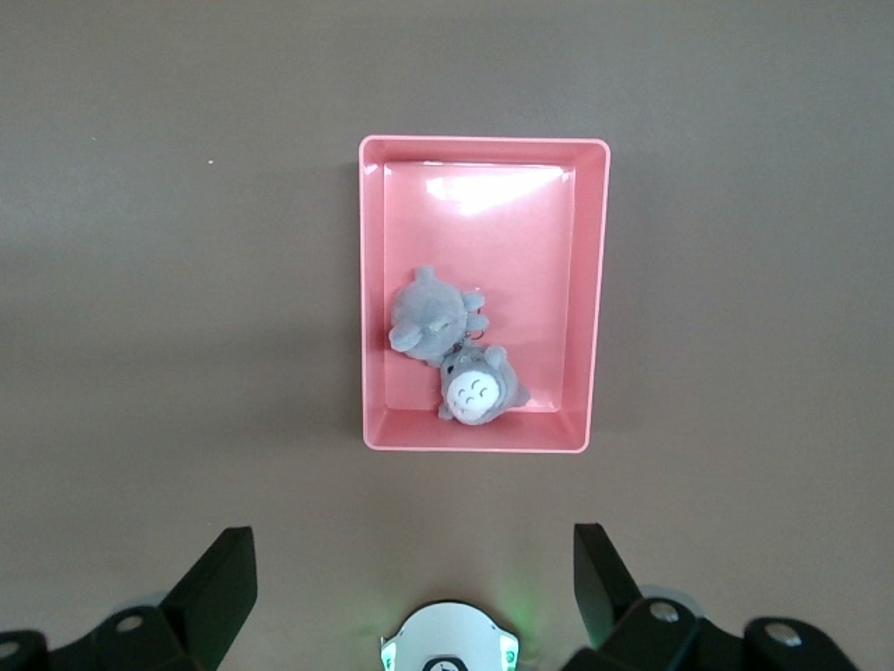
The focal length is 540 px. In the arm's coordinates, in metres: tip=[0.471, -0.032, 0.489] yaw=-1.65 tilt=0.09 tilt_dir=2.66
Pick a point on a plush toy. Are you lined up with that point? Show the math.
Plush toy: at (433, 315)
Spot straight below the gripper: (449, 314)
Gap right in the image ≈ -0.017 m
Gap up in the image ≈ 0.001 m
Image right, in the arm's axes = (cos(yaw), sin(yaw)) = (cos(-1.65), sin(-1.65)) = (-0.079, -0.997)
Image up, in the arm's axes = (-sin(yaw), cos(yaw)) = (0.997, -0.079)
Move = gap right · image right + gap up · image up = -0.017 · (-0.079, -0.997) + 0.001 · (0.997, -0.079) = (0.002, 0.017) m
Goal = tip + move = (0.471, -0.032) + (0.002, 0.017) = (0.473, -0.015) m
Distance to move = √(0.002² + 0.017²) = 0.017 m
Lined up (within 0.02 m)? 0.017 < 0.02, so yes
